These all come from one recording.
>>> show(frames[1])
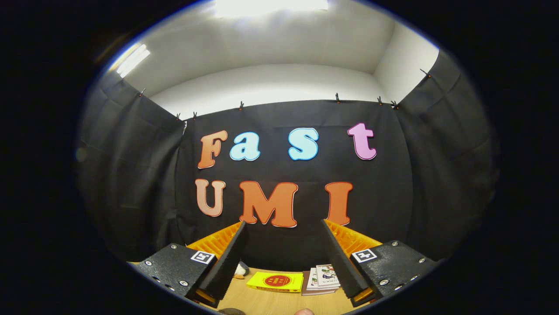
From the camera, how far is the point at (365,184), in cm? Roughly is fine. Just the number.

72

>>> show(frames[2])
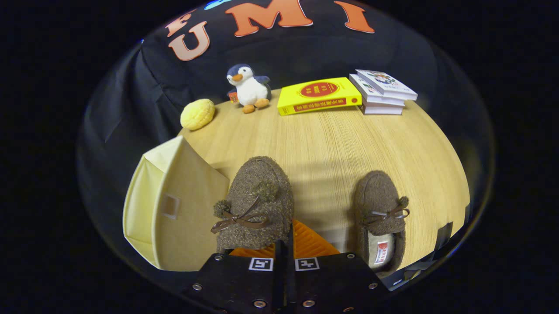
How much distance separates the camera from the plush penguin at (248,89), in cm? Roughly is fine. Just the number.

45

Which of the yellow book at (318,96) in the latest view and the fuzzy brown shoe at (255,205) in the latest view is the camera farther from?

yellow book

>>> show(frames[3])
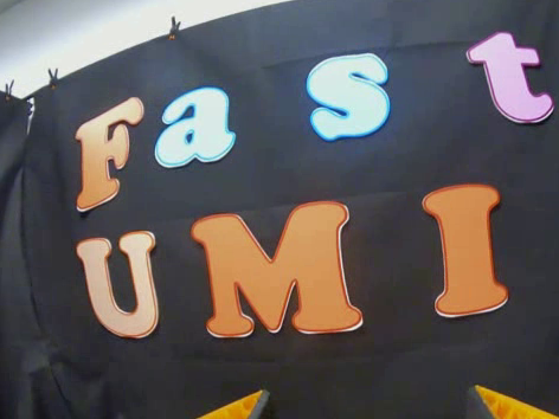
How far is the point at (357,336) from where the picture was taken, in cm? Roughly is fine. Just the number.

75

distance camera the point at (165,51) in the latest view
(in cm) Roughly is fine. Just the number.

112

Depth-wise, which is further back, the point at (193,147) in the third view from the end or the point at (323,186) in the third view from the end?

point at (193,147) in the third view from the end

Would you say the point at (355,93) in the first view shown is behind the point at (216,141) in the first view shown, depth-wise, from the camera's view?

Yes.

